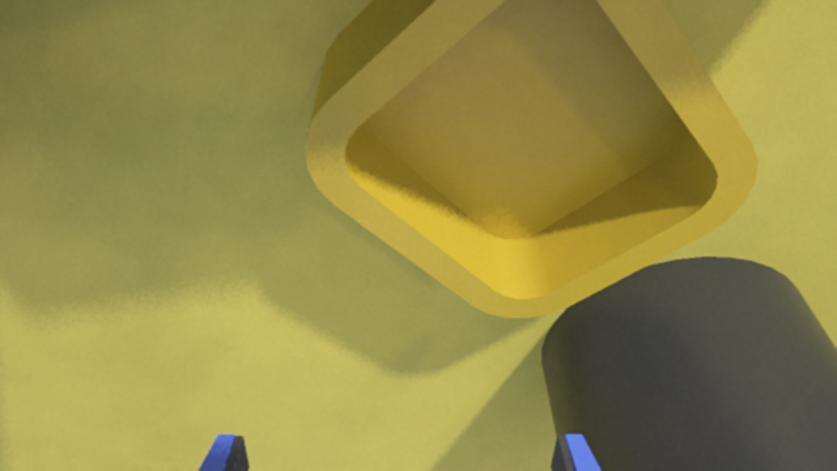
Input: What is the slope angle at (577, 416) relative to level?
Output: 90 deg
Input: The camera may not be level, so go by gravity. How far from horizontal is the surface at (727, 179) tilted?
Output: 0 deg
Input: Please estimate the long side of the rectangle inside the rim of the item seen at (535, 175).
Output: 62 mm
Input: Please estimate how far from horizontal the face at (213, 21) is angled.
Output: 0 deg
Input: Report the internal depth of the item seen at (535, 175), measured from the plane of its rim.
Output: 20 mm
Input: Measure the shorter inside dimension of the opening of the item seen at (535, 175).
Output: 53 mm
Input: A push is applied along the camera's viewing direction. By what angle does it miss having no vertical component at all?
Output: 47 deg
